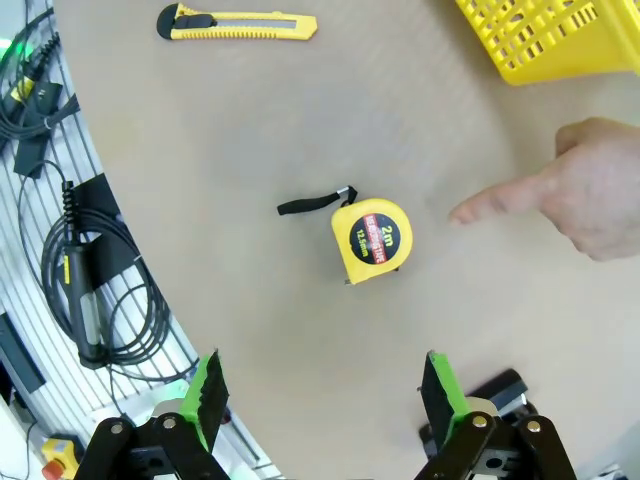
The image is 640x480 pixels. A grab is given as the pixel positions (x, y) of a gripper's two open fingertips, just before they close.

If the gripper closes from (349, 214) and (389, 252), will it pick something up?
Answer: No

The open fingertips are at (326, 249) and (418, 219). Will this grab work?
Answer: Yes

